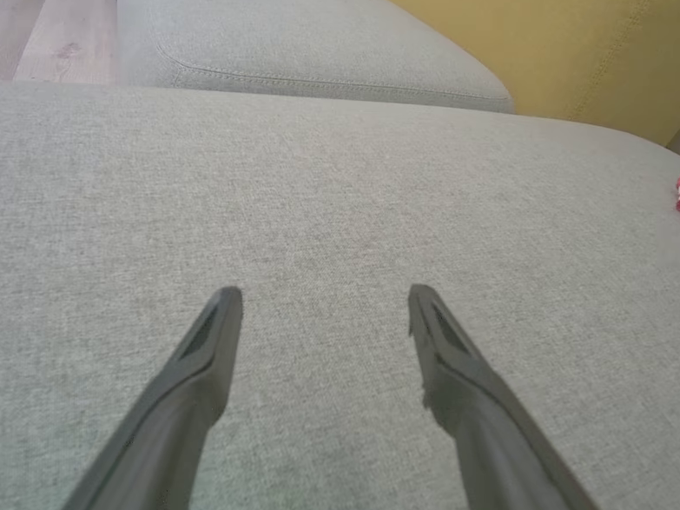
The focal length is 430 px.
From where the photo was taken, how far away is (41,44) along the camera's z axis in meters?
1.19

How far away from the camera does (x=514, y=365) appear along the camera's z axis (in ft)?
0.56

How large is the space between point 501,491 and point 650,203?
1.176 ft

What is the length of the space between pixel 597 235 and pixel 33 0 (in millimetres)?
1977

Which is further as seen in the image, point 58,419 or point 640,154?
point 640,154

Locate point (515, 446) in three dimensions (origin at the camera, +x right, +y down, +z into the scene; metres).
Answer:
(0.027, 0.029, 0.064)

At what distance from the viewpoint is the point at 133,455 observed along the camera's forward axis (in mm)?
60

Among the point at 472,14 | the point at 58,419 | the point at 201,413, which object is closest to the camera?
the point at 201,413

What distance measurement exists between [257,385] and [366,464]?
0.04 meters

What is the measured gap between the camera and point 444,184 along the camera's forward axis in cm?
26.4

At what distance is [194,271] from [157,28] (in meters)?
0.49

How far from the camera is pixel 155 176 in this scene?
202 millimetres

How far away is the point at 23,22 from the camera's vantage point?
1.29 m

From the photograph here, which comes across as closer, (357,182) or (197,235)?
(197,235)

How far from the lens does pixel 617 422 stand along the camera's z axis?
16.3 cm

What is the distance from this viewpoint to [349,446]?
129 millimetres

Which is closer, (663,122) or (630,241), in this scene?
(630,241)

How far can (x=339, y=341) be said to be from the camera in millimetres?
156

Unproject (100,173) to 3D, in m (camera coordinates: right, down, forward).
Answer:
(-0.113, -0.039, 0.195)

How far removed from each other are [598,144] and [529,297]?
328mm

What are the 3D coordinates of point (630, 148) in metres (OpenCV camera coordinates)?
(0.319, -0.118, 0.472)

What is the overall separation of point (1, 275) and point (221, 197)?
0.09 m

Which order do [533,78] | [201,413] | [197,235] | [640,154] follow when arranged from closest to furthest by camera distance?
[201,413]
[197,235]
[640,154]
[533,78]
